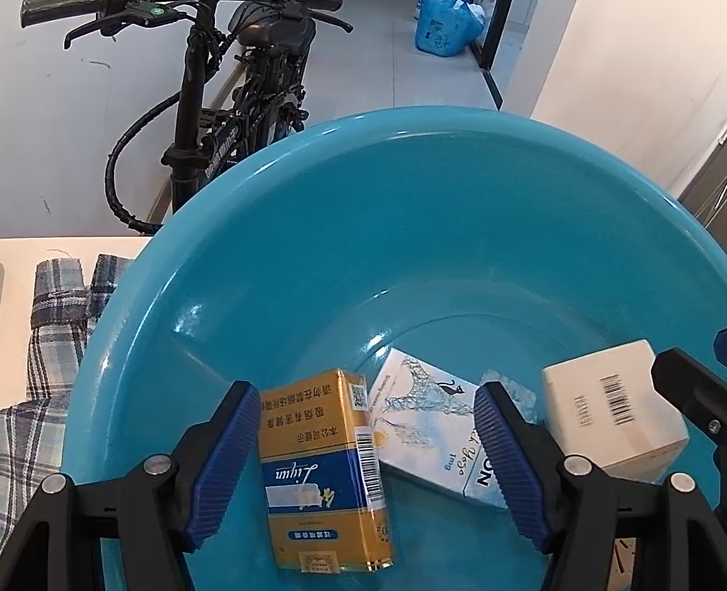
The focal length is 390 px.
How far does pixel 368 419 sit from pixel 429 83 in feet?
6.627

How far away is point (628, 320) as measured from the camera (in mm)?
205

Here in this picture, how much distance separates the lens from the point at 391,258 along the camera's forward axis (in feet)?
0.694

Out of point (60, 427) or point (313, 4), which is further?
point (313, 4)

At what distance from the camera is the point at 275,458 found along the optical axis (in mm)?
160

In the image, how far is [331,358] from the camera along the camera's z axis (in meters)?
0.200

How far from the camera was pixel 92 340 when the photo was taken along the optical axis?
10.8 cm

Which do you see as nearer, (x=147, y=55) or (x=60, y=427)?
(x=60, y=427)

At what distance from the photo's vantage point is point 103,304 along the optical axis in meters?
0.197

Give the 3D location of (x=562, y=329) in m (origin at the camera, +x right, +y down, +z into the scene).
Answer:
(0.126, 0.022, 0.222)

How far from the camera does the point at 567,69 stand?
3.322ft

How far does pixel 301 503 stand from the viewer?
14.6 centimetres

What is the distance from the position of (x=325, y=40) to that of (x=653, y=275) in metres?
2.404

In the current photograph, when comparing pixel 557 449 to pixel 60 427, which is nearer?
pixel 557 449

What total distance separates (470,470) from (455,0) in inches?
96.32

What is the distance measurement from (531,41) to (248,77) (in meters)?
1.044

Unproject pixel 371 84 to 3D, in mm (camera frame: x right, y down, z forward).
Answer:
(36, -1044, 1727)

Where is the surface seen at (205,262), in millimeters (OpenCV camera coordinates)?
(-60, -12, 138)

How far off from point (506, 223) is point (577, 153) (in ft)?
0.198

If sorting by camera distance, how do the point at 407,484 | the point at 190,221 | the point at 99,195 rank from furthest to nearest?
the point at 99,195 > the point at 407,484 > the point at 190,221

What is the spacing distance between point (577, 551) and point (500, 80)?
7.587 ft

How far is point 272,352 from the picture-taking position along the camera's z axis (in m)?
0.181

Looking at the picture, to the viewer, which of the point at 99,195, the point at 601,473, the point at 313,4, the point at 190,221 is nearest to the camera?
the point at 601,473
